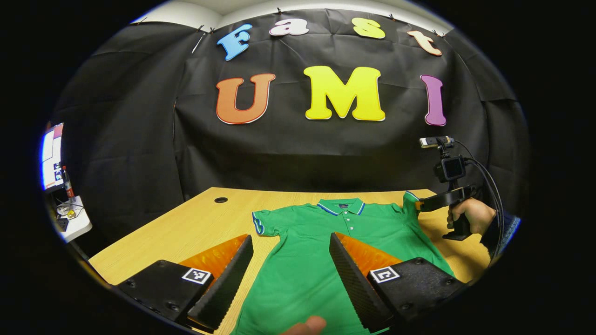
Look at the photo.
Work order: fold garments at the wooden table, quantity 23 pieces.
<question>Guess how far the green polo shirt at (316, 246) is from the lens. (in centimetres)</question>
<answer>Around 29.2 centimetres.</answer>
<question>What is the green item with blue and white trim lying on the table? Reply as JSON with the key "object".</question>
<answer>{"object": "polo shirt"}</answer>
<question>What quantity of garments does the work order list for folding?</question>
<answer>The work order lists 23 pieces.</answer>
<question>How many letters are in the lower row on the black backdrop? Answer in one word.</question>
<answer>Three</answer>
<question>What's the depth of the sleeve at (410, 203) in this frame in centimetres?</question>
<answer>Its depth is about 35.7 centimetres.</answer>
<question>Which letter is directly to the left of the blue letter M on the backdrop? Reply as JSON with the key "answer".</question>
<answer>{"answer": "The M is yellow, not blue; the letter to its left is a U."}</answer>
